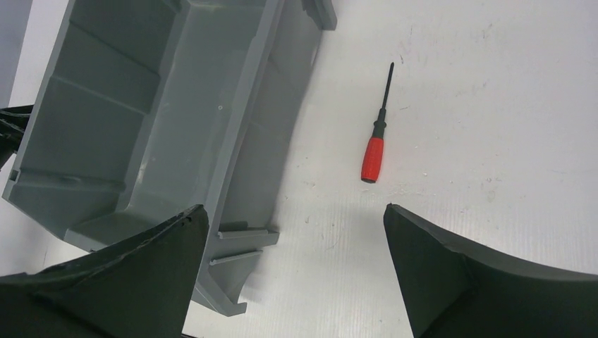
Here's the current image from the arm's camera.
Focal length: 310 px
[request] In which direction, left or right, would the grey bin at (159, 133) travel across the frame if it were taken away from the middle?
[reply] left
[request] A hand reaching in from which edge of the photo is less likely to knock the grey bin at (159, 133), left or right?
[reply] right
